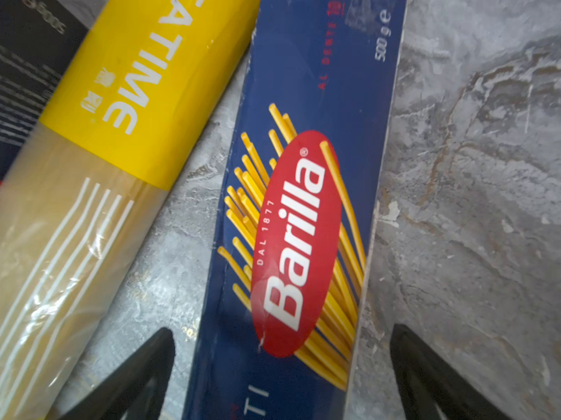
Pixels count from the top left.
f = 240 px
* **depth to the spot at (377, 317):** 12.7 cm
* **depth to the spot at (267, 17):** 10.5 cm
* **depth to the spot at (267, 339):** 9.0 cm
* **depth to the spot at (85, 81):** 11.6 cm
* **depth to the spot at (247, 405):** 8.8 cm
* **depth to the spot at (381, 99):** 9.9 cm
